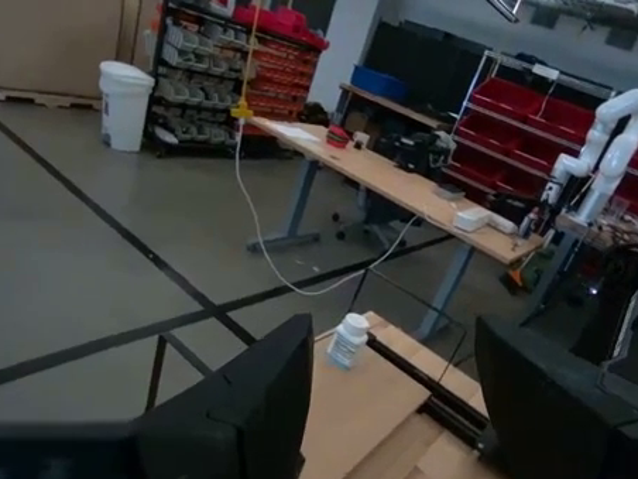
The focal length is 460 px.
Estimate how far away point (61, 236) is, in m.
2.400
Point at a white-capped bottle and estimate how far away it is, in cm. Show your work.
Position in the image: (349, 338)
Edges: (336, 362), (362, 315)
Size in the image = √((362 − 336)² + (362 − 315)²) = 54 px
Actual size ≈ 8.7 cm
Depth = focal length × actual size / size in the image = 460 × 8.7 / 54 = 74.1 cm
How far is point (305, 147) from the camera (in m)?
2.692
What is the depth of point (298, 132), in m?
2.955
